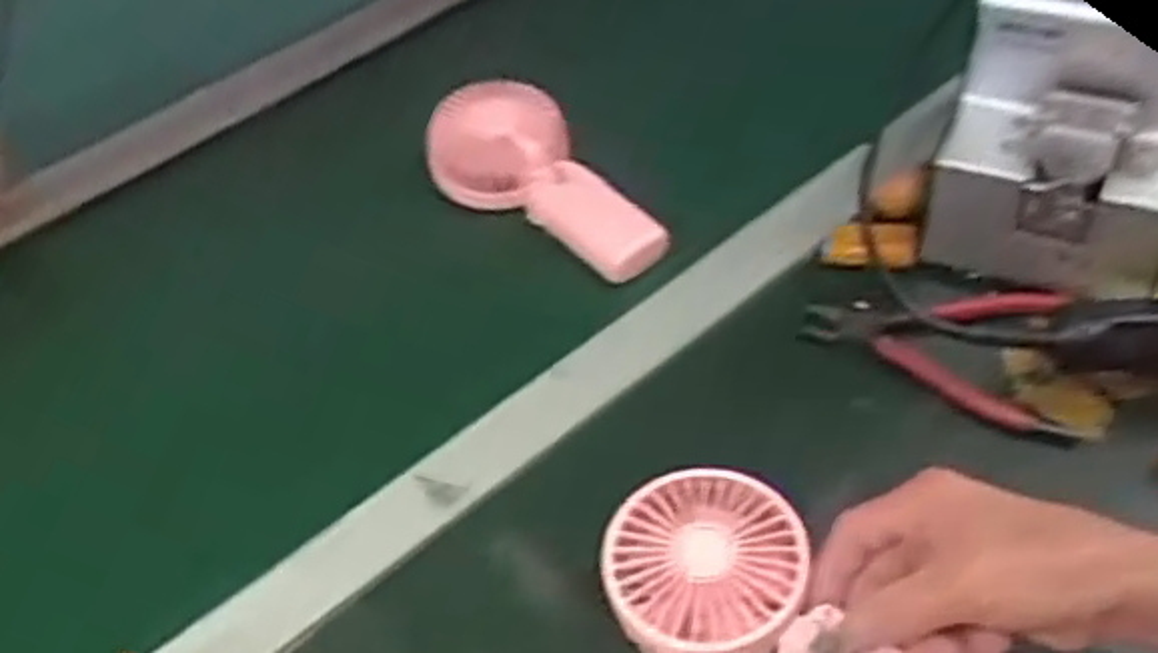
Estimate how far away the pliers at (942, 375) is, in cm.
61.9
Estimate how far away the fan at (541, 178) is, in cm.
73.8
